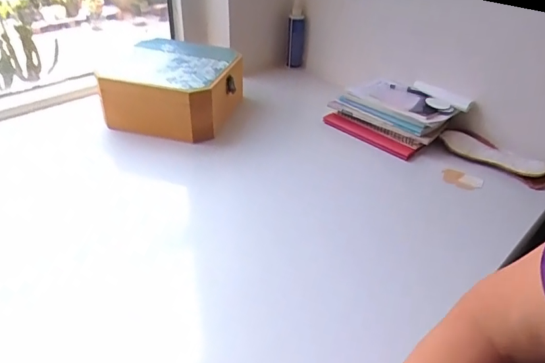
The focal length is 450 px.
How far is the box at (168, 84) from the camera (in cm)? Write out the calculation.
Endpoints: (95, 74), (243, 96)
Actual size ≈ 30.4 cm
Size in the image = √((243 - 95)² + (96 - 74)²) = 150 px
Distance from the camera = focal length × actual size / size in the image = 450 × 30.4 / 150 = 91.2 cm
